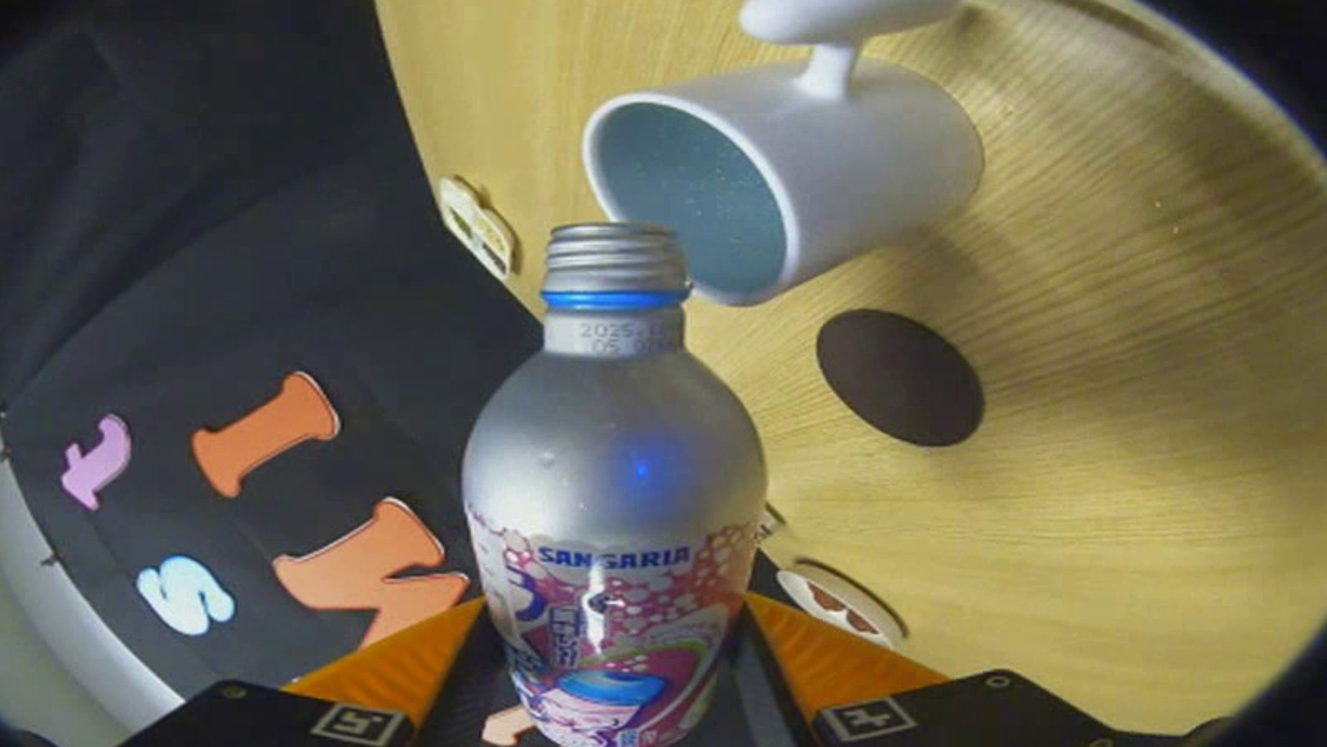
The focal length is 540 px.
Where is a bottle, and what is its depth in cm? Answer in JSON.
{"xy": [617, 473], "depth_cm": 9.3}
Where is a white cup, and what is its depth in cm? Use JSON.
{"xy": [787, 157], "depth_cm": 8.5}
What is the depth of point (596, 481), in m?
0.093
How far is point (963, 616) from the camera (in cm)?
26.8
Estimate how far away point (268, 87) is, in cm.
48.6
